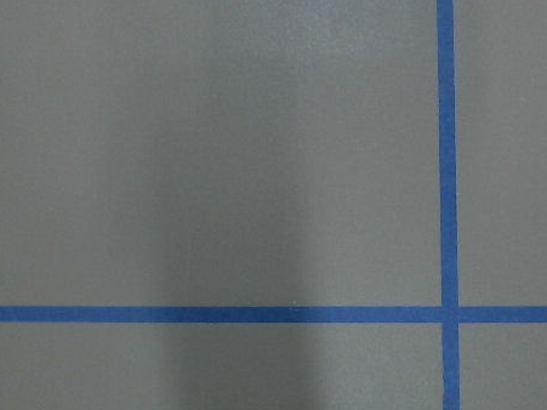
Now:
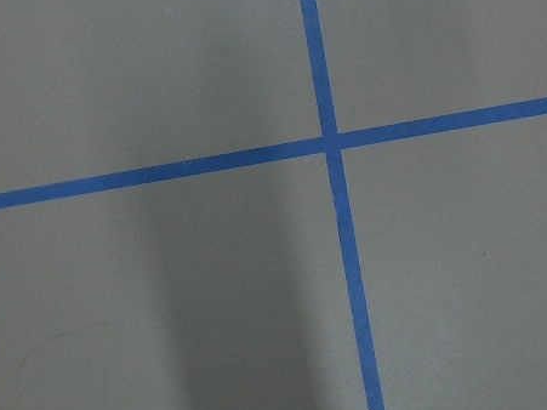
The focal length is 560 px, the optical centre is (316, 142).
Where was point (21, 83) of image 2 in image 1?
[131, 194]
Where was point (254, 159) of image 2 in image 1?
[365, 318]
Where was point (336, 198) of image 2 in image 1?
[446, 374]
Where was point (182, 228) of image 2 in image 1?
[278, 378]
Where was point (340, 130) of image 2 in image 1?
[461, 303]
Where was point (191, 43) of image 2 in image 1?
[318, 184]
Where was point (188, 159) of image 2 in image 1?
[296, 306]
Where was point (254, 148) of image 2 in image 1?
[367, 306]
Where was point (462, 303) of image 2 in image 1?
out of view
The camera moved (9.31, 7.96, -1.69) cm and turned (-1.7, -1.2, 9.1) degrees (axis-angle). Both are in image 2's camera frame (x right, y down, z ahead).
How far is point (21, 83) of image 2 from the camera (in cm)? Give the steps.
Same point in image 1: (131, 194)
Lens distortion: small
With the camera's turn undone = (131, 194) rotated by (1.7, 1.2, -9.1) degrees = (154, 204)
Shift in x = 154 - 21 = 133 px
Pixels from centre = 154 - 316 = -162 px
Depth = (focal length * move right - pixels from centre * move ahead) / shift = (560 * 9.31 - (-162) * (-1.69)) / 133 = (5213.6 - 273.78) / 133 = 4939.82 / 133 = 37.1 cm
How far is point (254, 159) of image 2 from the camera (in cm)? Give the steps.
Same point in image 1: (365, 318)
Lens distortion: small
With the camera's turn undone = (365, 318) rotated by (1.7, 1.2, -9.1) degrees = (402, 290)
Shift in x = 402 - 254 = 148 px
Pixels from centre = 402 - 316 = 86 px
Depth = (focal length * move right - pixels from centre * move ahead) / shift = (560 * 9.31 - 86 * (-1.69)) / 148 = (5213.6 - (-145.34)) / 148 = 5358.94 / 148 = 36.2 cm
